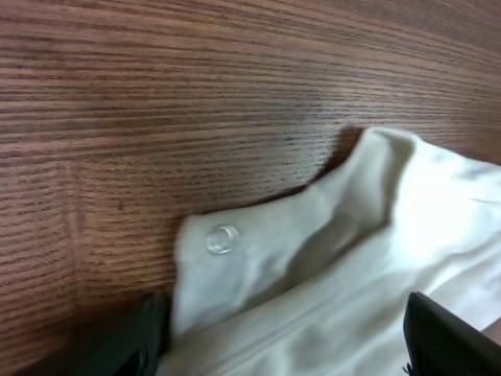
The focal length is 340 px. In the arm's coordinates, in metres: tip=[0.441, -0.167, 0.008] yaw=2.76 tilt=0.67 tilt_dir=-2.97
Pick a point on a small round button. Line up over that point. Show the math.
Small round button: at (222, 236)
Spot straight below the gripper: (246, 283)
Offset right in the picture ≈ -0.008 m
Offset up in the picture ≈ 0.017 m
Picture right, in the arm's axes = (cos(yaw), sin(yaw)) = (cos(2.76), sin(2.76)) = (-0.928, 0.372)
Picture up, in the arm's axes = (-sin(yaw), cos(yaw)) = (-0.372, -0.928)
Move = offset right × picture right + offset up × picture up = -0.008 × (-0.928, 0.372) + 0.017 × (-0.372, -0.928) = (0.001, -0.019) m
Target = tip + move = (0.441, -0.167) + (0.001, -0.019) = (0.442, -0.186) m
Length of the move = √(0.001² + (-0.019)²) = 0.019 m
Lined up before moving (within 0.02 m)? 0.019 < 0.02, so yes
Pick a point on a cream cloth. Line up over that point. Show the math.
Cream cloth: at (428, 220)
Spot straight below the gripper: (246, 283)
Offset right in the picture ≈ 0.097 m
Offset up in the picture ≈ 0.010 m
Picture right, in the arm's axes = (cos(yaw), sin(yaw)) = (cos(2.76), sin(2.76)) = (-0.928, 0.372)
Picture up, in the arm's axes = (-sin(yaw), cos(yaw)) = (-0.372, -0.928)
Move = offset right × picture right + offset up × picture up = 0.097 × (-0.928, 0.372) + 0.010 × (-0.372, -0.928) = (-0.094, 0.027) m
Target = tip + move = (0.441, -0.167) + (-0.094, 0.027) = (0.347, -0.140) m
Length of the move = √((-0.094)² + 0.027²) = 0.098 m
Lined up before moving (within 0.02 m)? 0.098 ≥ 0.02, so no
